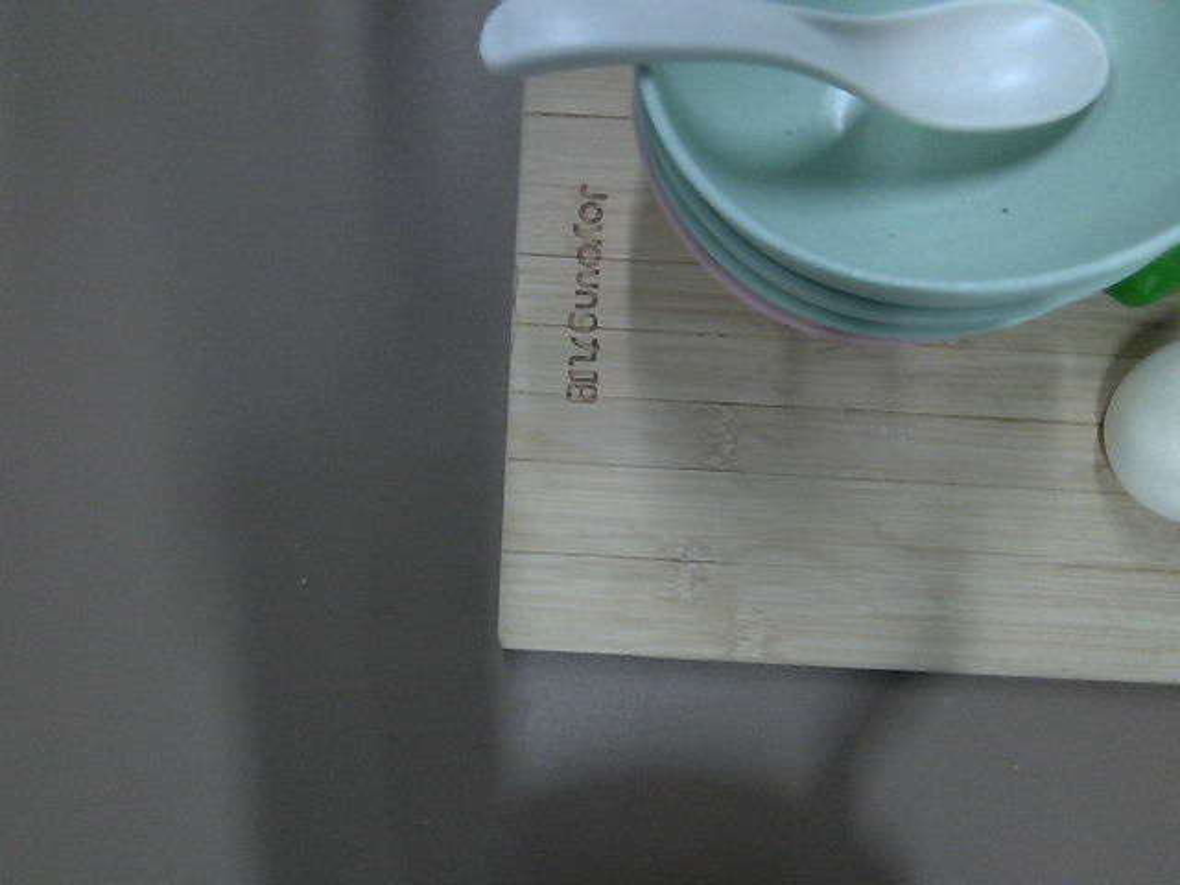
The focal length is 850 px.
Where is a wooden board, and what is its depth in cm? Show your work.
Location: (743, 489)
Endpoints: (511, 357), (1111, 387)
Apparent size = √((1111 - 511)² + (387 - 357)²) = 601 px
Physical size ≈ 19.6 cm
Distance = focal length × physical size / apparent size = 850 × 19.6 / 601 = 27.7 cm
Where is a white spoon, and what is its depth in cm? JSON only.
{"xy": [978, 65], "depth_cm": 20.6}
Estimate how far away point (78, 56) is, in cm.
28.8
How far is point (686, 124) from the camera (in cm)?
19.2
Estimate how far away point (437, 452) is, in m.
0.29
